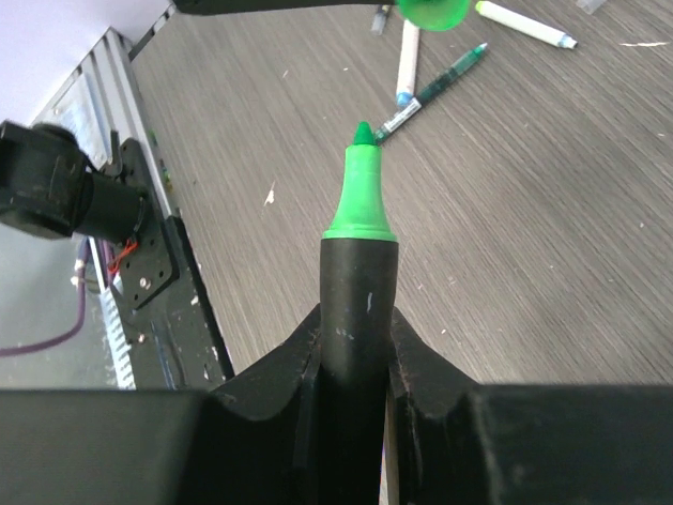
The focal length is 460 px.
Question: Okay, pixel (200, 431) versus pixel (375, 284): which one's closer to the camera?
Answer: That's pixel (200, 431).

Question: Okay, pixel (16, 89) versus pixel (365, 255): which one's closer to the camera?
Answer: That's pixel (365, 255).

Question: Okay, pixel (27, 165) versus pixel (5, 360): which one's closer to the camera?
Answer: That's pixel (27, 165).

Question: Next, the distance between pixel (16, 89) and pixel (5, 360). Give it in millimeters.
Answer: That's roughly 364 mm.

Question: How much distance separates the camera from pixel (30, 192)? Give it in millimeters.
Answer: It's about 387 mm away.

Question: If you stretched a string from pixel (375, 284) straight to pixel (30, 192), how long would it be? Give it in millimeters.
Answer: Roughly 393 mm.

